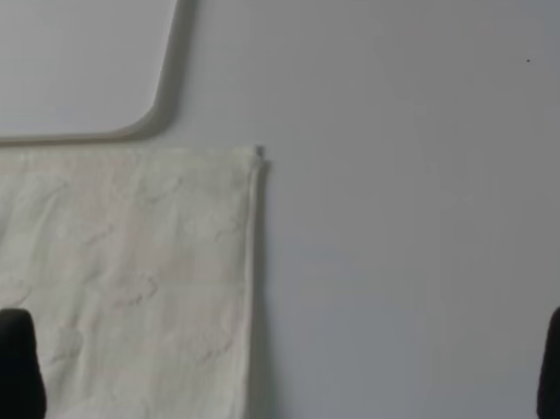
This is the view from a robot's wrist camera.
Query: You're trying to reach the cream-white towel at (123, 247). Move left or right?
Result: left
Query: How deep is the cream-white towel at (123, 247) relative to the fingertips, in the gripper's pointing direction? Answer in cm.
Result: about 30.2 cm
